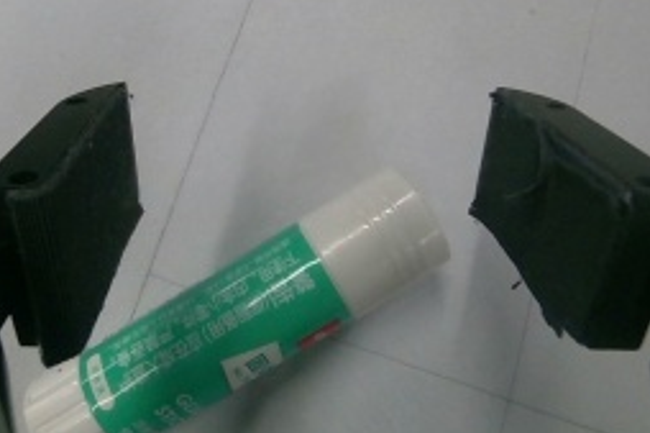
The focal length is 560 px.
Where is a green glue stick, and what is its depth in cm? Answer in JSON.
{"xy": [367, 244], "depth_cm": 11.8}
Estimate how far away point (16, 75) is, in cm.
16.7
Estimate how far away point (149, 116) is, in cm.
15.8
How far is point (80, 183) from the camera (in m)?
0.086
